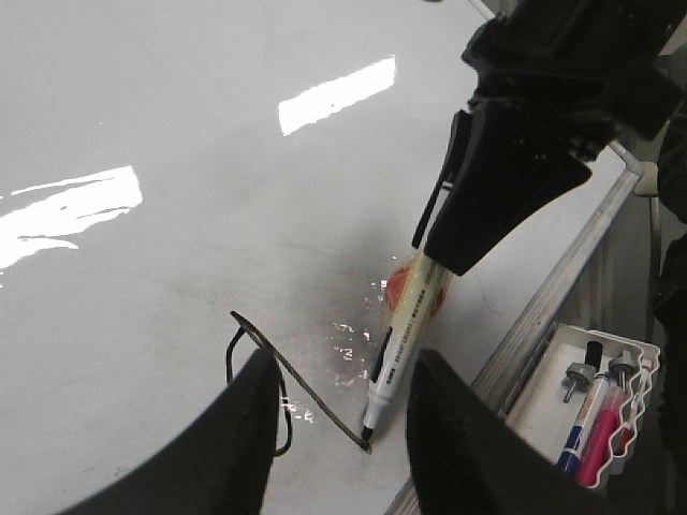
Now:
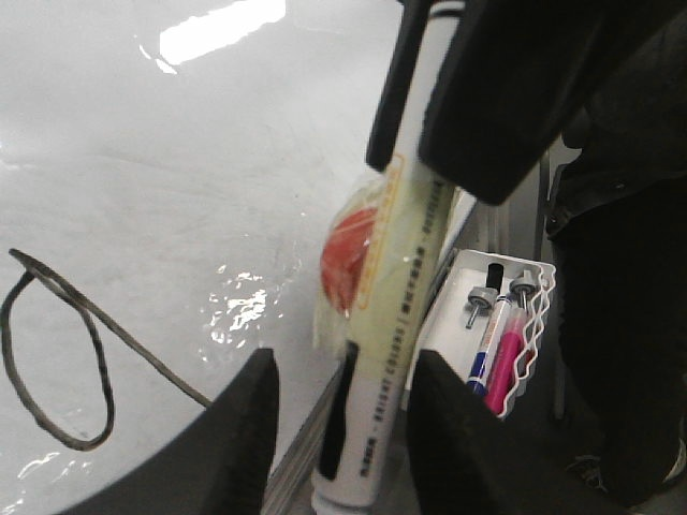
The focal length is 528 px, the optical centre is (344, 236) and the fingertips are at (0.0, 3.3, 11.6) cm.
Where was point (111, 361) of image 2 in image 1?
[290, 395]
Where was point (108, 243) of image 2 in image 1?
[288, 309]
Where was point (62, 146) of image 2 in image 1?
[260, 239]
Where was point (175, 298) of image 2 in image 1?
[329, 353]
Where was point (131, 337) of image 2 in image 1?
[302, 379]
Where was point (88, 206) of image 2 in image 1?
[276, 282]
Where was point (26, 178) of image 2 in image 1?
[239, 262]
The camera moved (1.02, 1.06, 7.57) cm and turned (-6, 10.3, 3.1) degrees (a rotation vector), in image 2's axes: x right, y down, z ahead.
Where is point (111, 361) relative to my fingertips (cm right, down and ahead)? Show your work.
Match in image 1: (290, 395)
Lens distortion: small
Corrected for the turn = (290, 395) rotated by (6, -10.3, -3.1) degrees = (201, 346)
Parallax in x = 201 - 111 = 90 px
Pixels from centre = 201 - 344 = -143 px
Depth = (focal length * move right - pixels from centre * move ahead) / parallax = (528 * 1.02 - (-143) * 7.57) / 90 = (538.56 - (-1082.51)) / 90 = 1621.07 / 90 = 18.0 cm
Right of the camera = (x - centre x) * depth / focal length = (111 - 344) * 18.0 / 528 = -7.9 cm
Down from the camera = (y - centre y) * depth / focal length = (361 - 236) * 18.0 / 528 = 4.3 cm
From the fingertips = (right, down, depth) - fingertips = (-7.9, 4.3, 18.0) - (0.0, 3.3, 11.6) = (-7.9, 1.0, 6.4) cm
Between the fingers? no
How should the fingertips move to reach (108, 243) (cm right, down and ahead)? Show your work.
Match in image 1: (288, 309)
Lens distortion: small
Corrected for the turn = (288, 309) rotated by (6, -10.3, -3.1) degrees = (193, 260)
Parallax in x = 193 - 108 = 85 px
Pixels from centre = 193 - 344 = -151 px
Depth = (focal length * move right - pixels from centre * move ahead) / parallax = (528 * 1.02 - (-151) * 7.57) / 85 = (538.56 - (-1143.07)) / 85 = 1681.63 / 85 = 19.8 cm
Right of the camera ~ -8.7 cm
Down from the camera ~ 0.3 cm
From the fingertips = (right, down, depth) - fingertips = (-8.7, 0.3, 19.8) - (0.0, 3.3, 11.6) = (-8.7, -3.0, 8.2) cm
Between the fingers? no
